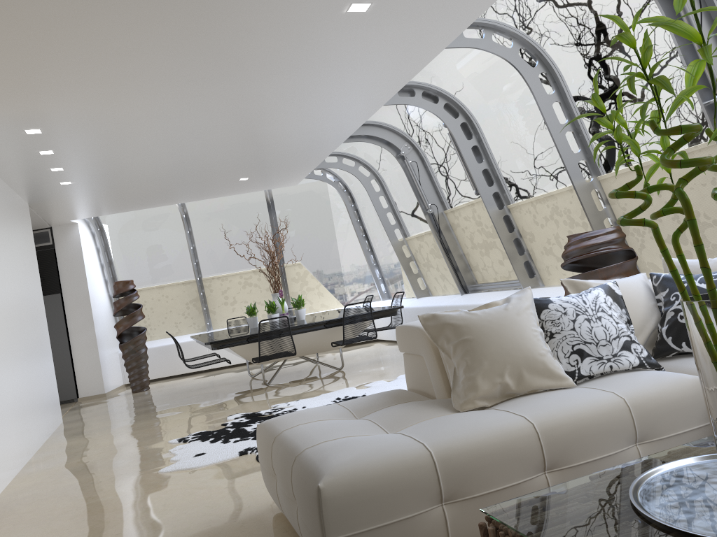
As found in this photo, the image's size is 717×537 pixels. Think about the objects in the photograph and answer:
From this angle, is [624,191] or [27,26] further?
[27,26]

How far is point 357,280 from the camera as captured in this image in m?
12.0

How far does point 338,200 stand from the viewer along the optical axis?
455 inches

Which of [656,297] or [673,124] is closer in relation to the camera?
[656,297]

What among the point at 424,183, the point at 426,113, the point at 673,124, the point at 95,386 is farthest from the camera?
the point at 95,386

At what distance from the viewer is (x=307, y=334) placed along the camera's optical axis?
778 centimetres

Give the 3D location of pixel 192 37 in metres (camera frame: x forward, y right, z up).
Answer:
(4.06, -1.09, 1.51)

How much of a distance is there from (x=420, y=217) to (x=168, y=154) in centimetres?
402

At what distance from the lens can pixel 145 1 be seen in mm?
3499

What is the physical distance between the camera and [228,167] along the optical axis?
8050 mm

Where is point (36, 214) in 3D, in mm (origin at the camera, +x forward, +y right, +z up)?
(8952, -4648, 782)

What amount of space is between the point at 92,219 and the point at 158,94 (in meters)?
6.57

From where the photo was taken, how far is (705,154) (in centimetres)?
469

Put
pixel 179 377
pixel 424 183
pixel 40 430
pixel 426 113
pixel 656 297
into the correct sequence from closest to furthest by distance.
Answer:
pixel 656 297
pixel 40 430
pixel 426 113
pixel 424 183
pixel 179 377

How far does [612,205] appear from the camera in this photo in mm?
5767

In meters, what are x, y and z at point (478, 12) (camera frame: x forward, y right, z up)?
(4.45, 0.86, 1.84)

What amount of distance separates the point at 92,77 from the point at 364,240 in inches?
298

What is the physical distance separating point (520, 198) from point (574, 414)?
15.8 feet

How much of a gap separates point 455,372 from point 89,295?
8726 mm

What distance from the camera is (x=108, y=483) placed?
4518 millimetres

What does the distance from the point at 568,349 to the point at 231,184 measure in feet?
23.2

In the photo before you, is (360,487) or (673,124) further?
(673,124)

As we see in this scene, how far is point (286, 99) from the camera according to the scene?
5683mm
